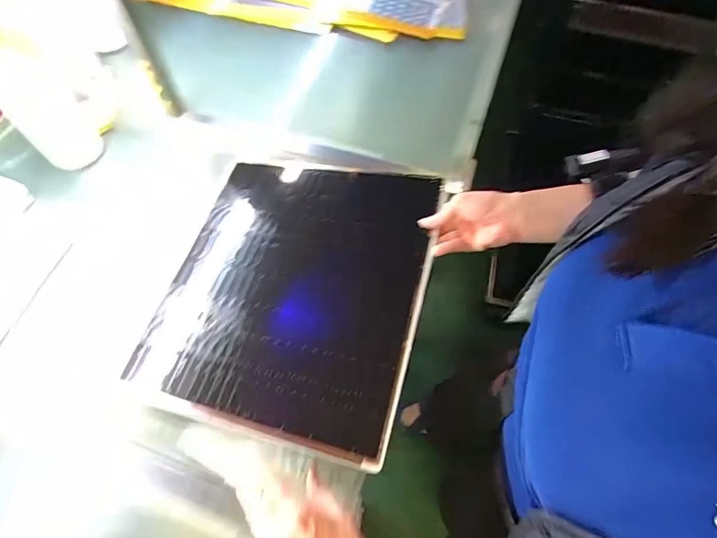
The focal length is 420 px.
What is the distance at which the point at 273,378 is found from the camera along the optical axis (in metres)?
0.477

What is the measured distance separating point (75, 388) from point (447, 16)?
0.920m

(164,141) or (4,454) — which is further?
(164,141)

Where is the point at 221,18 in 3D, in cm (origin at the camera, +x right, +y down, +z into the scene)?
(-29.7, -54.3, 90.2)

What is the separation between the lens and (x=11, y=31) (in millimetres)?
673

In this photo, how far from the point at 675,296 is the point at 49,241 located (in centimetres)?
80.8

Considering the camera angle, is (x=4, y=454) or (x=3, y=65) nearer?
(x=4, y=454)

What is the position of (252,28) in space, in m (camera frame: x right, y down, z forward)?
(-0.228, -0.516, 0.894)

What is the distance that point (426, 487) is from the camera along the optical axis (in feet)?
3.827

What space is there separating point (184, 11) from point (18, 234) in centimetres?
59.9

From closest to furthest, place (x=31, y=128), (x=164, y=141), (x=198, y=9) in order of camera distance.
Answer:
(x=31, y=128) → (x=164, y=141) → (x=198, y=9)

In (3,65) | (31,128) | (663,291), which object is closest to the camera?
(663,291)

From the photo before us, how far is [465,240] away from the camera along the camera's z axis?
0.524m

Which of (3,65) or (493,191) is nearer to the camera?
(493,191)

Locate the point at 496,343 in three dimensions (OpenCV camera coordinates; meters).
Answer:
(0.415, 0.225, 1.253)

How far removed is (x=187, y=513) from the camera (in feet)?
1.468

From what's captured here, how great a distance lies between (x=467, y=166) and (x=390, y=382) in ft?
1.424

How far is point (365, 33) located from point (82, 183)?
1.996 ft

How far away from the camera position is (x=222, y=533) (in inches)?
17.27

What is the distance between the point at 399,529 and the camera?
1.125 meters

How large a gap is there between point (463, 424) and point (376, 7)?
3.591 ft

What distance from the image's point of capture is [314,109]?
1.119 m

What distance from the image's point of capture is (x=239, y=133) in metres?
0.756
